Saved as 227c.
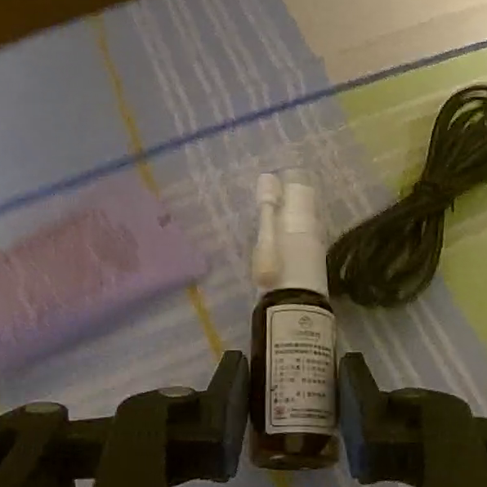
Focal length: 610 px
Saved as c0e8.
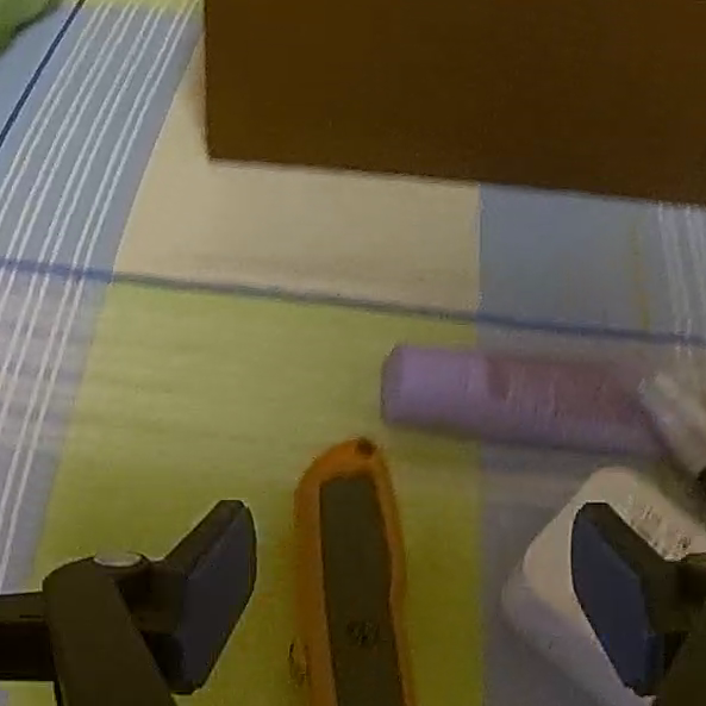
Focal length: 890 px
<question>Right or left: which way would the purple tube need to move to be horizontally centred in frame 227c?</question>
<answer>right</answer>
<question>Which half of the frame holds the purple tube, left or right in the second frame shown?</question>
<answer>right</answer>
